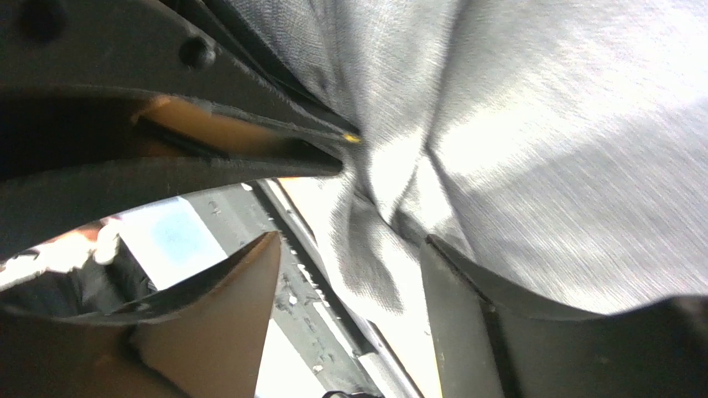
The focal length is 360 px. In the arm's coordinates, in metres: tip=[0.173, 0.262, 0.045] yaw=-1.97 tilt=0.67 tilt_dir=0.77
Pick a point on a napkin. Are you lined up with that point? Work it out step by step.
Napkin: at (565, 150)
Where the gripper would land, going straight down: (380, 208)
Error right in the picture ~ 0.062 m
Error up in the picture ~ 0.048 m
Picture right, in the arm's axes = (cos(yaw), sin(yaw)) = (cos(-1.97), sin(-1.97)) = (-0.389, -0.921)
Picture up, in the arm's axes = (-sin(yaw), cos(yaw)) = (0.921, -0.389)
Move = error right * picture right + error up * picture up = 0.062 * (-0.389, -0.921) + 0.048 * (0.921, -0.389) = (0.020, -0.076) m
Goal = tip + move = (0.173, 0.262) + (0.020, -0.076) = (0.193, 0.186) m
Length of the move = sqrt(0.020**2 + (-0.076)**2) = 0.079 m
Lined up (within 0.02 m)? 0.079 >= 0.02, so no
